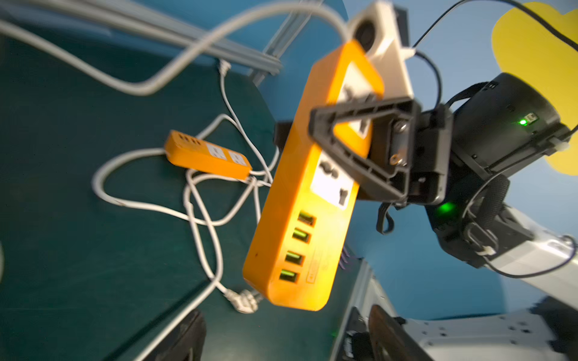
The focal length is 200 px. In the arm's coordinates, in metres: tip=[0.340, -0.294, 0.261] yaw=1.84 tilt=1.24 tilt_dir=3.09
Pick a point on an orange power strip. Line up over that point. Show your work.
Orange power strip: pixel (312, 219)
Going straight down, the gripper lands at: (147, 338)
Gap right in the picture: about 0.011 m
Gap up in the picture: about 0.044 m
Picture right, in the arm's axes = (cos(yaw), sin(yaw)) = (cos(1.84), sin(1.84)) = (-0.266, 0.964)
Picture up, in the arm's axes = (-sin(yaw), cos(yaw)) = (-0.964, -0.266)
Move = gap right * picture right + gap up * picture up = 0.011 * (-0.266, 0.964) + 0.044 * (-0.964, -0.266) = (-0.045, -0.001) m
Goal = tip + move = (0.340, -0.294) + (-0.045, -0.001) = (0.295, -0.295) m
Distance to move = sqrt((-0.045)^2 + (-0.001)^2) = 0.045 m
Lined up before the move (within 0.02 m)? 0.045 >= 0.02, so no
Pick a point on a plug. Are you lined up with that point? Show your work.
Plug: pixel (243, 299)
Going straight down, the gripper lands at: (147, 338)
Gap right in the picture: about 0.119 m
Gap up in the picture: about 0.053 m
Picture right, in the arm's axes = (cos(yaw), sin(yaw)) = (cos(1.84), sin(1.84)) = (-0.266, 0.964)
Picture up, in the arm's axes = (-sin(yaw), cos(yaw)) = (-0.964, -0.266)
Move = gap right * picture right + gap up * picture up = 0.119 * (-0.266, 0.964) + 0.053 * (-0.964, -0.266) = (-0.083, 0.101) m
Goal = tip + move = (0.340, -0.294) + (-0.083, 0.101) = (0.257, -0.193) m
Distance to move = sqrt((-0.083)^2 + 0.101^2) = 0.131 m
Lined up (within 0.02 m)? 0.131 >= 0.02, so no
